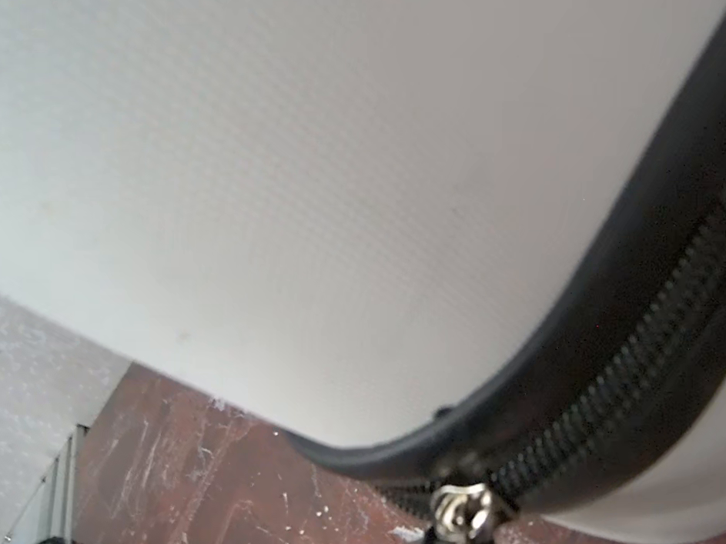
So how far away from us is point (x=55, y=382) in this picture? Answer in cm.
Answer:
79.6 centimeters
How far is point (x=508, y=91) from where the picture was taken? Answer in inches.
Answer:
2.0 inches
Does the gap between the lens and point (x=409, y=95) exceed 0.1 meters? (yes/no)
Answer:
no
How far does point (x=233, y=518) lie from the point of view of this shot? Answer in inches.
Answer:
14.2 inches
